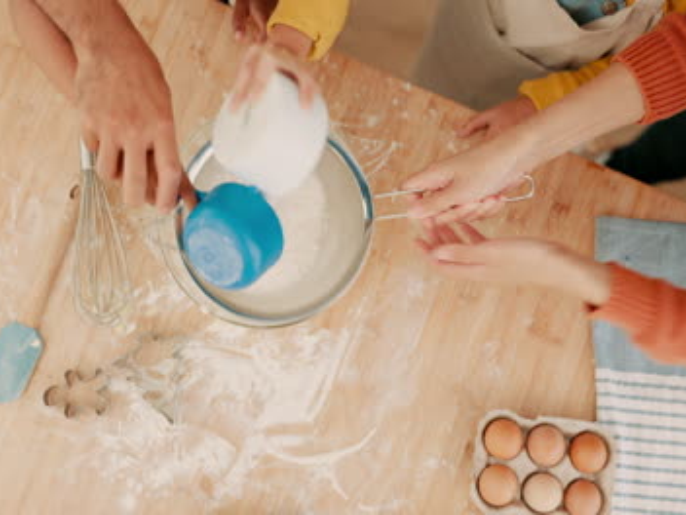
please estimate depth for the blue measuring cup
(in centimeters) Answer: 85.1 cm
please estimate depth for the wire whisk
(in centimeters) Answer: 103.3 cm
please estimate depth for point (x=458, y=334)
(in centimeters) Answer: 104.5 cm
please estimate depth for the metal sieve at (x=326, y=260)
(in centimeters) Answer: 100.6 cm
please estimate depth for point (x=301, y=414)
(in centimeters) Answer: 103.1 cm
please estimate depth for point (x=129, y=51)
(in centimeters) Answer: 92.0 cm
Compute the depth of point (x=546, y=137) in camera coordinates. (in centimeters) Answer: 98.0 cm
